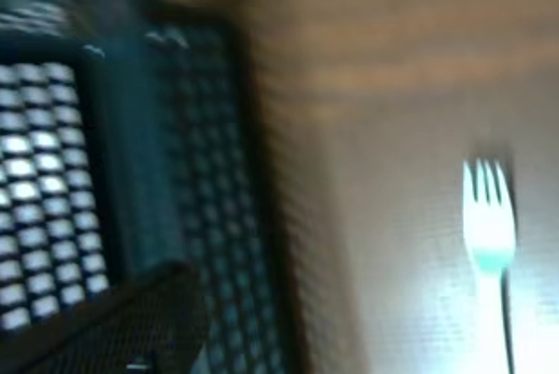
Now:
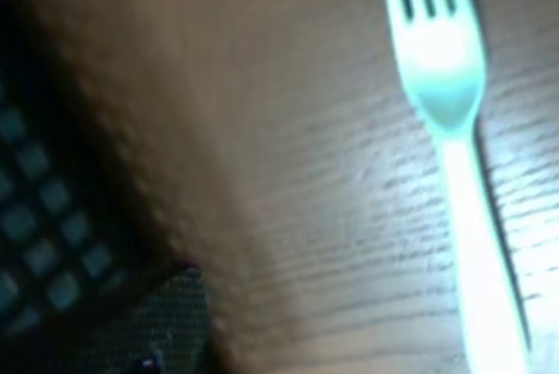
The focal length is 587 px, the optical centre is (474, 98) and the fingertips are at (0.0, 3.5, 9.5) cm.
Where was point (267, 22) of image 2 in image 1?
[396, 187]
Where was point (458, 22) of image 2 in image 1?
[502, 209]
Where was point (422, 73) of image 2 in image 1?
[476, 237]
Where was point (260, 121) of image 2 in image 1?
[377, 246]
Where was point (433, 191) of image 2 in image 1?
[470, 307]
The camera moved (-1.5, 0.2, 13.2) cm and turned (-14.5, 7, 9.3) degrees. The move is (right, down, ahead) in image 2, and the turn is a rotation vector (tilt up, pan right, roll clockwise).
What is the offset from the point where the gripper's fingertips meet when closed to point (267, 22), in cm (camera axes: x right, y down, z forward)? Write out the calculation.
Match in image 1: (396, 187)
Lens distortion: small
With the camera's turn undone = (396, 187) rotated by (14.5, -7, -9.3) degrees = (326, 56)
Shift in x = 326 - 267 = 59 px
Pixels from centre = 326 - 474 = -148 px
Depth = (focal length × move right - pixels from centre × move ahead) / shift = (587 × (-1.5) - (-148) × 13.2) / 59 = (-880.5 - (-1953.6)) / 59 = 1073.1 / 59 = 18.2 cm
Right of the camera = (x - centre x) × depth / focal length = (267 - 474) × 18.2 / 587 = -6.4 cm
Down from the camera = (y - centre y) × depth / focal length = (22 - 98) × 18.2 / 587 = -2.4 cm
Offset = (right, down, depth) - fingertips = (-6.4, -2.4, 18.2) - (0.0, 3.5, 9.5) = (-6.4, -5.9, 8.7) cm
Would the fingertips close on that exact spot? no
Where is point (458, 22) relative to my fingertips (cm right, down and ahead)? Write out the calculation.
Match in image 1: (502, 209)
Lens distortion: small
With the camera's turn undone = (502, 209) rotated by (14.5, -7, -9.3) degrees = (436, 60)
Shift in y = 60 - 22 = 38 px
Pixels from centre = 60 - 98 = -38 px
Depth = (focal length × move down - pixels from centre × move ahead) / shift = (587 × 0.2 - (-38) × 13.2) / 38 = (117.4 - (-501.6)) / 38 = 619 / 38 = 16.3 cm
Right of the camera = (x - centre x) × depth / focal length = (458 - 474) × 16.3 / 587 = -0.4 cm
Down from the camera = (y - centre y) × depth / focal length = (22 - 98) × 16.3 / 587 = -2.1 cm
Offset = (right, down, depth) - fingertips = (-0.4, -2.1, 16.3) - (0.0, 3.5, 9.5) = (-0.4, -5.6, 6.8) cm
Would the fingertips close on that exact spot? no
